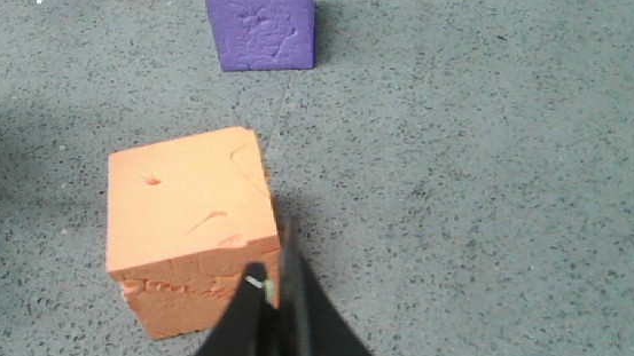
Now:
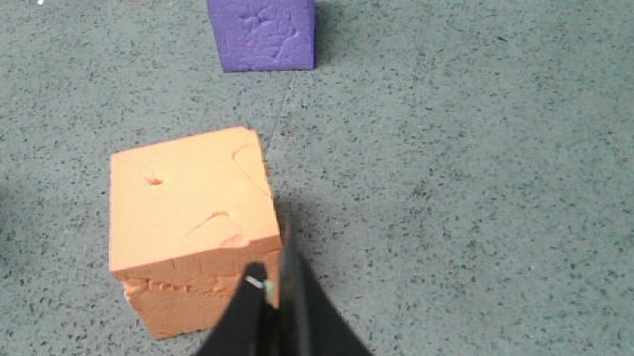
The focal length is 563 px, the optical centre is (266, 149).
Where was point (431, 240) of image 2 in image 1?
[430, 240]
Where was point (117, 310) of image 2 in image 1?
[115, 311]
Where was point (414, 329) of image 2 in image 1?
[413, 329]
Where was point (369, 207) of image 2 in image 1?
[368, 207]
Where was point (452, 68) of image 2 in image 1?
[452, 67]
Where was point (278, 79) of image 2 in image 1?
[277, 78]
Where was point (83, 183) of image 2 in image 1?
[81, 183]
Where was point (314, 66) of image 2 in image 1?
[314, 66]
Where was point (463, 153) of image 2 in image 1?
[463, 153]
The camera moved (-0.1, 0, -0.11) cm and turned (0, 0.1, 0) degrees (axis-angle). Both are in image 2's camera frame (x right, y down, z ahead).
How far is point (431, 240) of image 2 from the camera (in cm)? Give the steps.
In image 1: (430, 240)
Lens distortion: small
Corrected for the turn = (430, 240) rotated by (0, -0.1, 0) degrees = (429, 240)
Parallax in x = 429 - 431 = -2 px, too small to triangulate
Depth: about 26.4 cm
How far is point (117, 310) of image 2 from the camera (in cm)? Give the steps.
In image 1: (115, 311)
Lens distortion: small
Corrected for the turn = (115, 311) rotated by (0, -0.1, 0) degrees = (114, 311)
Parallax in x = 114 - 117 = -3 px, too small to triangulate
Depth: about 25.9 cm
